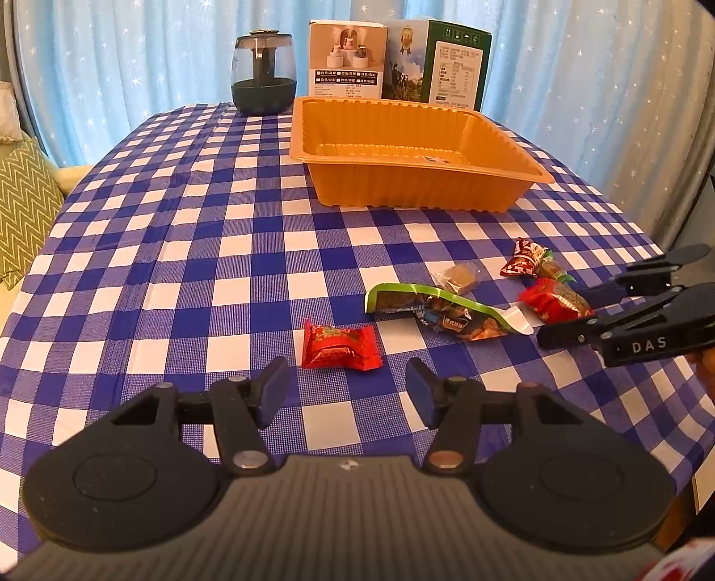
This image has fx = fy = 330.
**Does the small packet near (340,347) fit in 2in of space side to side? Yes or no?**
yes

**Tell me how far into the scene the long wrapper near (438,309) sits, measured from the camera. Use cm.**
20.5

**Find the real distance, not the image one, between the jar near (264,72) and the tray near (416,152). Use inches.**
13.5

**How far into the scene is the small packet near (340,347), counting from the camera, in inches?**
7.4

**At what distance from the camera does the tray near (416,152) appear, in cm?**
44.2

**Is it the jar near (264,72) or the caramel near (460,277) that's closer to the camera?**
caramel

